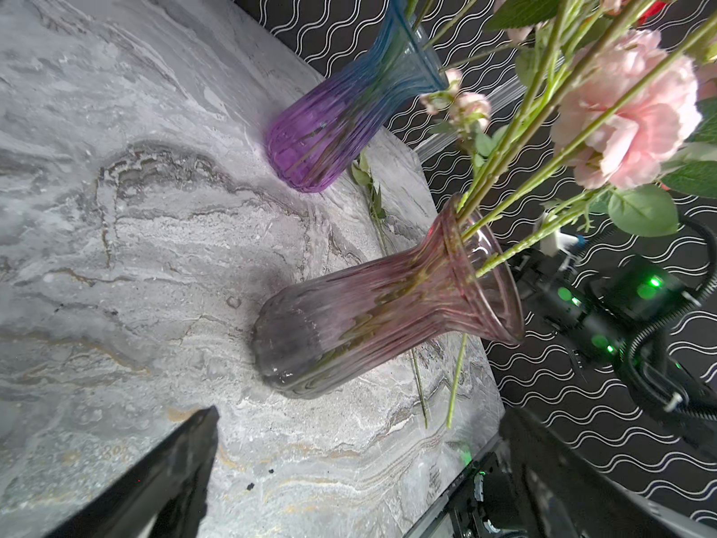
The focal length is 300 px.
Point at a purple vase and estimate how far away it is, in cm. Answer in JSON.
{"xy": [341, 322], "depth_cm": 22.6}
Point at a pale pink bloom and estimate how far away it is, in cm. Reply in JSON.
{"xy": [637, 141], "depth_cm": 16.5}
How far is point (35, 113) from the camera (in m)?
0.219
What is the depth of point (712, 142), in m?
0.184
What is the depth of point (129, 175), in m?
0.254
